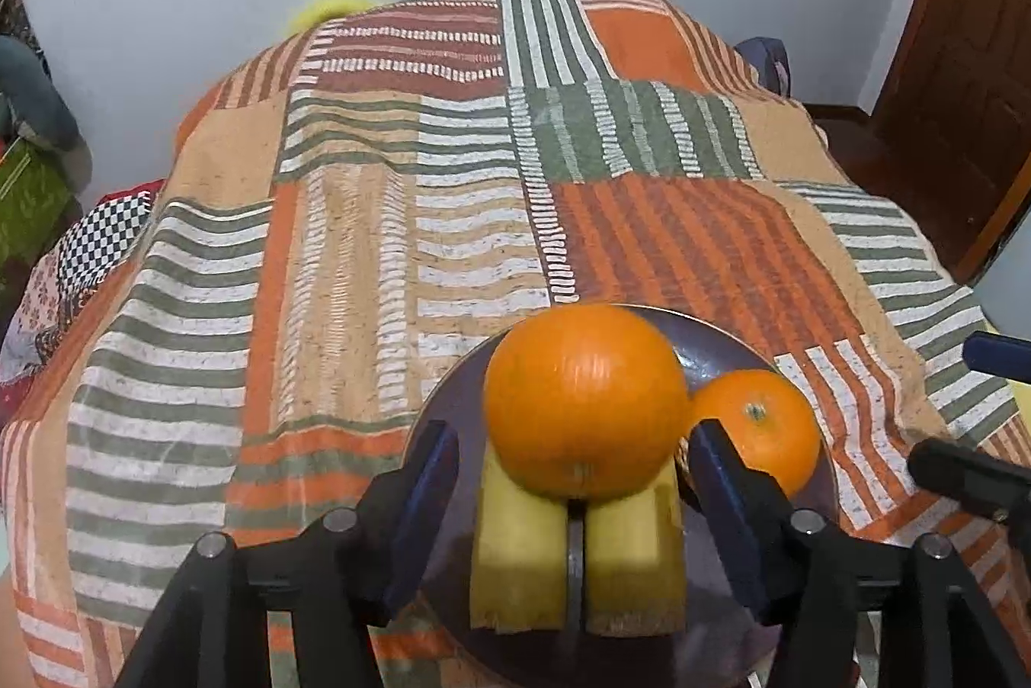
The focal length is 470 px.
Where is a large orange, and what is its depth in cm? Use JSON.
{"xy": [587, 401], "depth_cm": 12.9}
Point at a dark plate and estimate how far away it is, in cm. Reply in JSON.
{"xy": [651, 663], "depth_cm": 14.1}
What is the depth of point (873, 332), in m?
0.259
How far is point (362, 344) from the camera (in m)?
0.228
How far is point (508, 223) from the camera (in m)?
0.296
